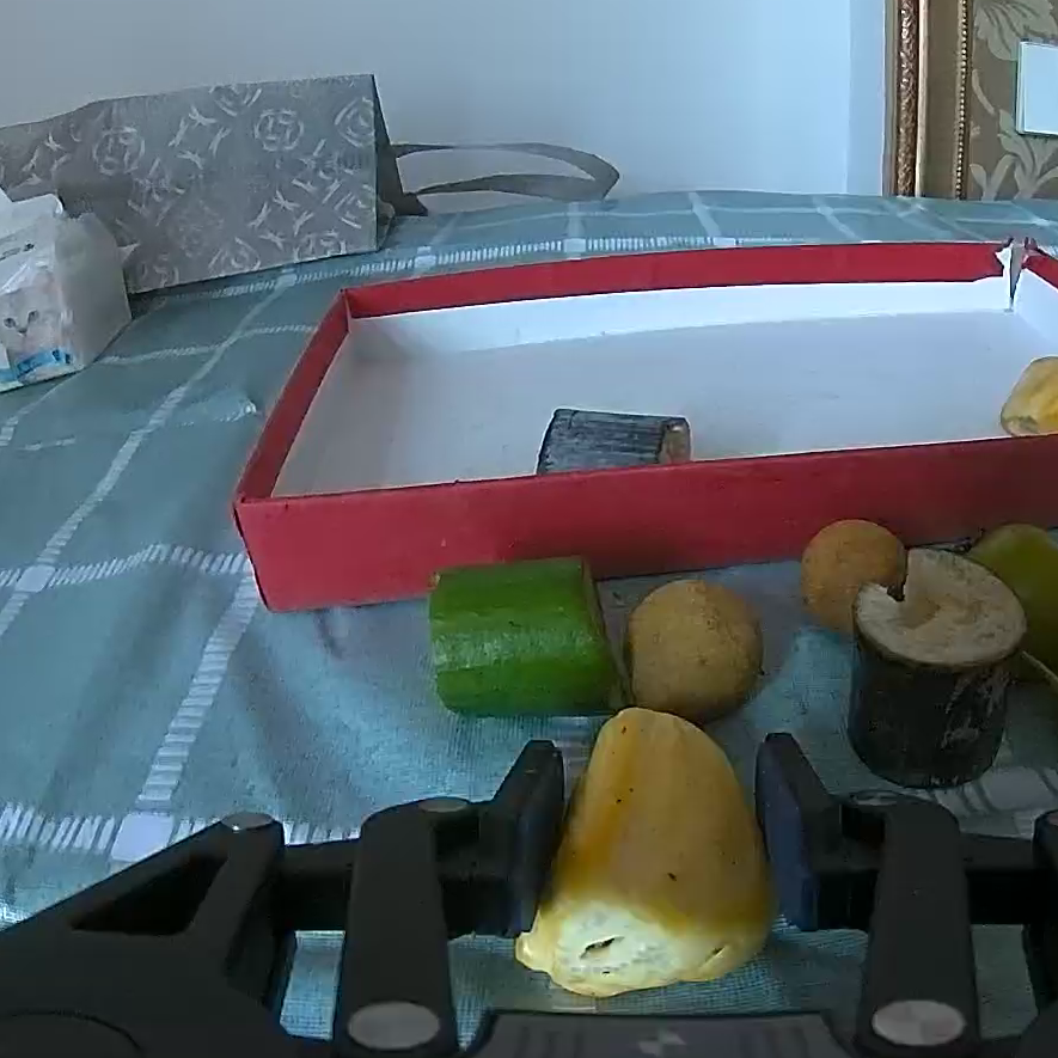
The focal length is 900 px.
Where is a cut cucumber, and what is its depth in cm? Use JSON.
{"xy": [518, 640], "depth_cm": 17.2}
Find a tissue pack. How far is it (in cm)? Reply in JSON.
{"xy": [25, 305], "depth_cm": 36.6}
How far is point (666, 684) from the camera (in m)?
0.178
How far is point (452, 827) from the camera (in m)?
0.100
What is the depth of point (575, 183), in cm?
63.3
